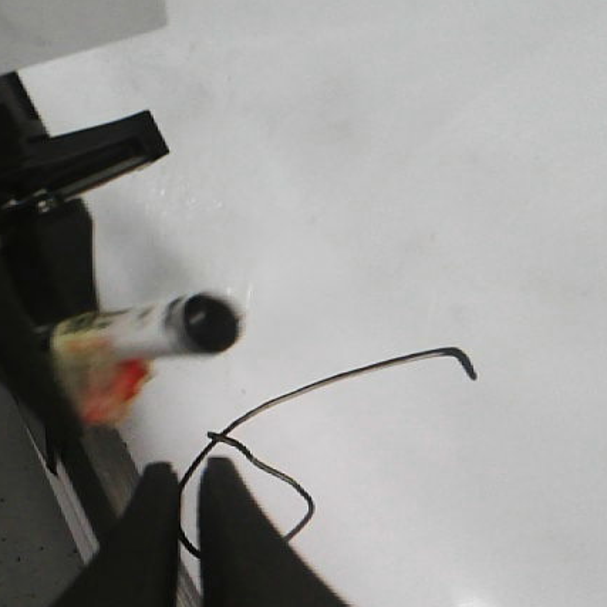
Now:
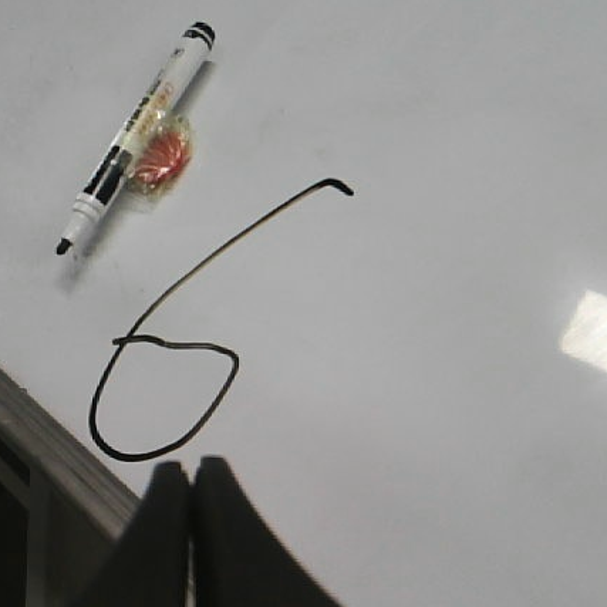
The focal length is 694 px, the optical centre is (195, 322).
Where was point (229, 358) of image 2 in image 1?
[306, 502]
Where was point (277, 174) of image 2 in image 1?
[404, 317]
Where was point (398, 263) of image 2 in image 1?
[494, 481]
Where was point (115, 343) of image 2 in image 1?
[209, 436]
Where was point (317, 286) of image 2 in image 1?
[408, 467]
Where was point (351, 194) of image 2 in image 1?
[473, 377]
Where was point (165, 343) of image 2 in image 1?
[252, 458]
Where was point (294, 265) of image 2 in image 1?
[392, 432]
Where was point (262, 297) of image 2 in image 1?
[352, 453]
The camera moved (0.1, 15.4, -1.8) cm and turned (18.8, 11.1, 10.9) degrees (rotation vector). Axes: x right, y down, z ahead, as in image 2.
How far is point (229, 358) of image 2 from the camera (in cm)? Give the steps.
In image 1: (306, 502)
Lens distortion: small
Without the rotation = (306, 502) rotated by (-18.8, -11.1, -10.9) degrees = (236, 755)
Shift in y = 755 - 358 = 397 px
Pixels from centre = 755 - 322 = 433 px
Depth = (focal length · move down - pixels from centre · move ahead) / shift = (694 · 15.4 - 433 · (-1.8)) / 397 = (10687.6 - (-779.4)) / 397 = 11467 / 397 = 28.9 cm
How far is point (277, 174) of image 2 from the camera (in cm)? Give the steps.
In image 1: (404, 317)
Lens distortion: small
Without the rotation = (404, 317) rotated by (-18.8, -11.1, -10.9) degrees = (287, 520)
Shift in y = 520 - 174 = 346 px
Pixels from centre = 520 - 322 = 198 px
Depth = (focal length · move down - pixels from centre · move ahead) / shift = (694 · 15.4 - 198 · (-1.8)) / 346 = (10687.6 - (-356.4)) / 346 = 11044 / 346 = 31.9 cm
